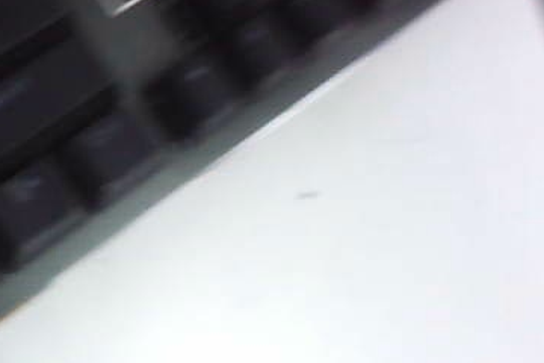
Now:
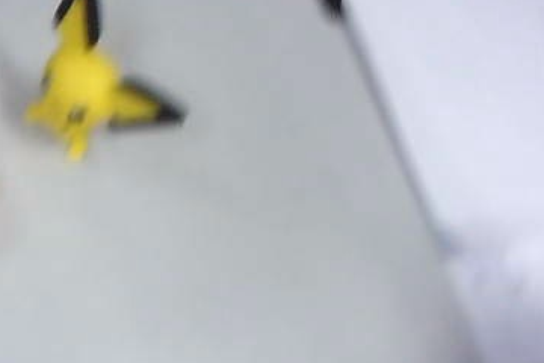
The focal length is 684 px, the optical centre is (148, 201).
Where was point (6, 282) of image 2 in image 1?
out of view
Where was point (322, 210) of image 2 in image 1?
out of view
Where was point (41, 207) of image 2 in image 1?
out of view
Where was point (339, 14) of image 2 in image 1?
out of view
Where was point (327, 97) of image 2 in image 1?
out of view
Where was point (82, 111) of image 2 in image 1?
out of view
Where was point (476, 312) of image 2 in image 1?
out of view
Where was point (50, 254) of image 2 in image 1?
out of view
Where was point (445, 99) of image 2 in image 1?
out of view
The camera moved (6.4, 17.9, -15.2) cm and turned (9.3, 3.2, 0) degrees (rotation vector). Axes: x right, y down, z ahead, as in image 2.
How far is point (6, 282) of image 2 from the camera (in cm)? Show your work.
Same point in image 1: out of view, so can't triangulate
Depth by eye ~ 27.1 cm
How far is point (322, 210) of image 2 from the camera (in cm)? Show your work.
Same point in image 1: out of view, so can't triangulate
Depth by eye ~ 32.8 cm
